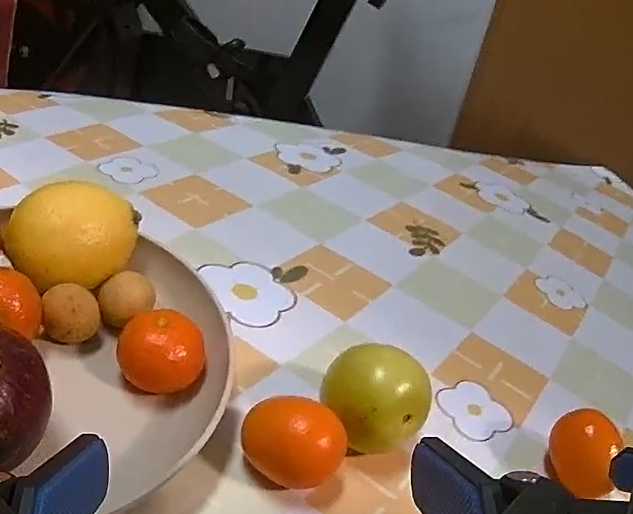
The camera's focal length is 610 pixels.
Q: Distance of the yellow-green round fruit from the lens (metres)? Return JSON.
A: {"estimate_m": 0.236}
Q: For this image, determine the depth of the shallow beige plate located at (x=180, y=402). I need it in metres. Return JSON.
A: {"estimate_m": 0.243}
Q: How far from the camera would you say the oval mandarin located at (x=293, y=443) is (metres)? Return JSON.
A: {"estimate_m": 0.216}
